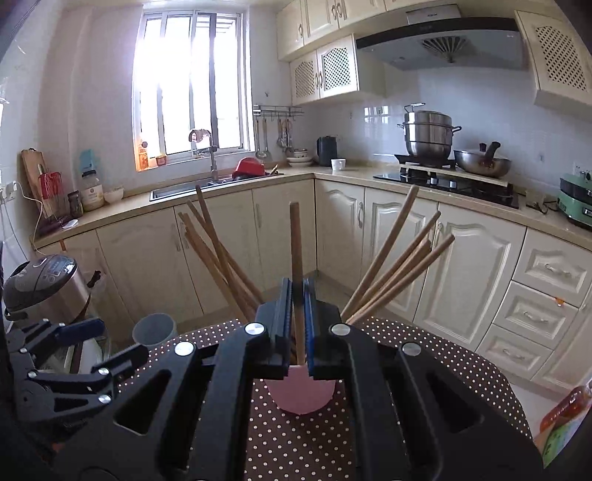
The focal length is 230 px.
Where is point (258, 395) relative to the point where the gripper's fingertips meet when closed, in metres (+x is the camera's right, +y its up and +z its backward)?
(-0.048, -0.166, -0.091)

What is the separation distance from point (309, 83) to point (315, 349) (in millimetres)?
1924

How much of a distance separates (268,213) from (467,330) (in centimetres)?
123.2

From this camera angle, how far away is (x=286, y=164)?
189.7cm

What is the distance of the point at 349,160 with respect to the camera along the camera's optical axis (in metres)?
1.88

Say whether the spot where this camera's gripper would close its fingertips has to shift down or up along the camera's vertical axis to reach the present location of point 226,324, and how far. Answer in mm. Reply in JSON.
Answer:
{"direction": "down", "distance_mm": 124}

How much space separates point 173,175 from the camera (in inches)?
55.53

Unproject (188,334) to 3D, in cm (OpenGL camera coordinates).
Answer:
(-17.9, -17.5, -31.5)

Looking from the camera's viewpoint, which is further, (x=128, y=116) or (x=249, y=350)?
(x=128, y=116)

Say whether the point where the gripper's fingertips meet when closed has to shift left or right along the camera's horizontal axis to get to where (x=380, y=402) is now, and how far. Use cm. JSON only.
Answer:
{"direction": "right", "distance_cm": 2.0}

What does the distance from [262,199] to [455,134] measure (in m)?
1.25

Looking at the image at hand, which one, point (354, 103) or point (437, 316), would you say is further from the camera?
point (354, 103)

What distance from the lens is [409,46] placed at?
796 mm

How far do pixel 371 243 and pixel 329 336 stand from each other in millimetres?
1172

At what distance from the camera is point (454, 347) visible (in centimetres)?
24.1

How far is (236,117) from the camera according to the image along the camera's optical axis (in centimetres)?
167.8

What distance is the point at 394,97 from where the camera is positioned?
1.34 meters

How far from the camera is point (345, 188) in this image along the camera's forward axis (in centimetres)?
124.4

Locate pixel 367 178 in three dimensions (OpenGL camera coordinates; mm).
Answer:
(372, 266, -1154)

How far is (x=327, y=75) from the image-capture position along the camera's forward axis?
139.5 cm

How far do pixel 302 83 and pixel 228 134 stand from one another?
744 millimetres

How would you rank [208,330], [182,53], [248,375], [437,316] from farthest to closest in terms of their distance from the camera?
[182,53]
[437,316]
[208,330]
[248,375]

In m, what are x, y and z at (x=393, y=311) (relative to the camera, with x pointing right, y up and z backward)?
(0.537, -0.467, -1.145)

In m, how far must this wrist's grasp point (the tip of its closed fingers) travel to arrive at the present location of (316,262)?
1.53

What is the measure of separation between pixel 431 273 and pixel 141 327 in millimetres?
1431

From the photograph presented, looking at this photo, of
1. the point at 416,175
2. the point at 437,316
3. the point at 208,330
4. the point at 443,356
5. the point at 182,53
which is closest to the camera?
the point at 443,356
